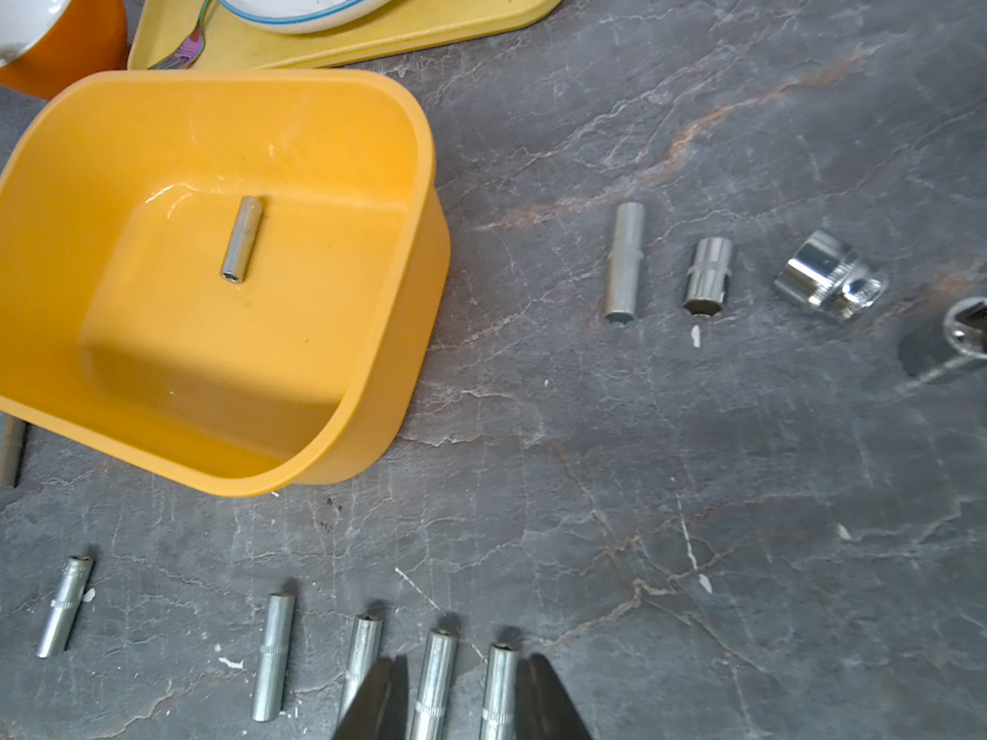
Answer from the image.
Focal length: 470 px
TCP approach offset of the long steel socket at pixel (269, 688): 6.7 centimeters.
the long steel socket at pixel (269, 688) left/right from fingers: 8.2 centimeters to the left.
the yellow tray at pixel (428, 19) along-axis offset from fingertips: 27.3 centimeters.
